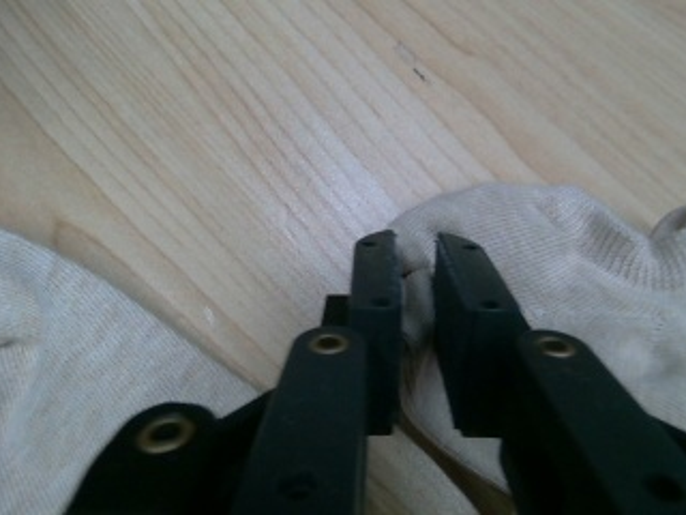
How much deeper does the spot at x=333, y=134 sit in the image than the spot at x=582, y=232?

3.4 centimeters

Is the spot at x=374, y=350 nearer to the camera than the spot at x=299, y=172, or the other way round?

The spot at x=374, y=350

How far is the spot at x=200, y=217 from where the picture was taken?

11.8 centimeters

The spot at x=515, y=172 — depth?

13.1 centimeters

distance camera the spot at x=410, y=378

9.2 centimeters

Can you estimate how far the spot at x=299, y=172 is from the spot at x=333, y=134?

1.6 centimeters

